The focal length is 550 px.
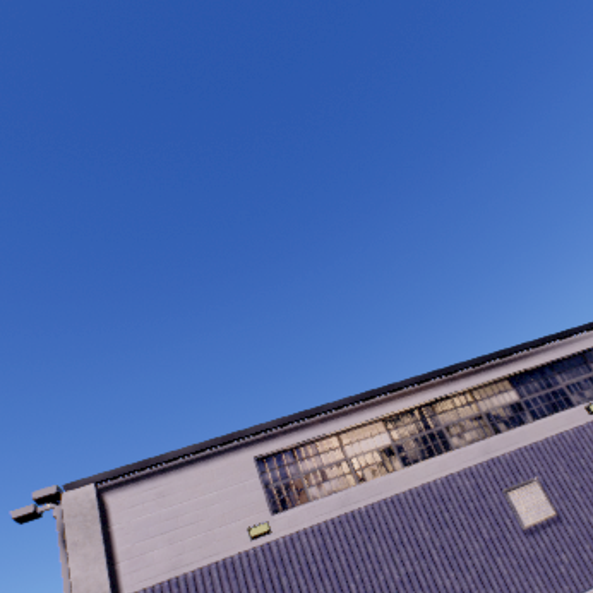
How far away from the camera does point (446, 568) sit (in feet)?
37.9

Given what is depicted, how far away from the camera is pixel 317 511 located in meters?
12.4

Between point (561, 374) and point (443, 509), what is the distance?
18.3 feet

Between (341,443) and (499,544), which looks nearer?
(499,544)

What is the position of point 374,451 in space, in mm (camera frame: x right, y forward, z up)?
(2018, 13407, -3993)

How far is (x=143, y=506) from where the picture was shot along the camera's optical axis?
12.4 m

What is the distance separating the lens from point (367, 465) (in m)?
13.2

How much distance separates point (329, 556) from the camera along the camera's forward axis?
11.8 m

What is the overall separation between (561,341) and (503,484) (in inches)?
197

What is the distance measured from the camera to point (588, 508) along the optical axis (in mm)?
12363

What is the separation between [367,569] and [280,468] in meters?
3.09

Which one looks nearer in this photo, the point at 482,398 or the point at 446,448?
the point at 446,448

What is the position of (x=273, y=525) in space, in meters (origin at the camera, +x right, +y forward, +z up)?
(-0.46, 12.17, -5.25)

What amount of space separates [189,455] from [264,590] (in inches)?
140

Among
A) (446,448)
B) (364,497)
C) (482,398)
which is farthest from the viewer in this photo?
(482,398)

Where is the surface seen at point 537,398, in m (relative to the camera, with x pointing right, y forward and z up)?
(6.72, 14.36, -2.91)

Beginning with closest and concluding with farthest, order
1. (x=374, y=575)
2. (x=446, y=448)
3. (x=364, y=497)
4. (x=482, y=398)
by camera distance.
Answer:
(x=374, y=575)
(x=364, y=497)
(x=446, y=448)
(x=482, y=398)

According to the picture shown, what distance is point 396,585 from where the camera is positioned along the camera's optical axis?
11.4 meters

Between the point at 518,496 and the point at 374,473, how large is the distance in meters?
3.55

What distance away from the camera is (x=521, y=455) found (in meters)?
13.2

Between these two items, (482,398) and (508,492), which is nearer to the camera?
(508,492)

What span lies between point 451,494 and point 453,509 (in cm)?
37

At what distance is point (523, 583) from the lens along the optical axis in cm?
1134
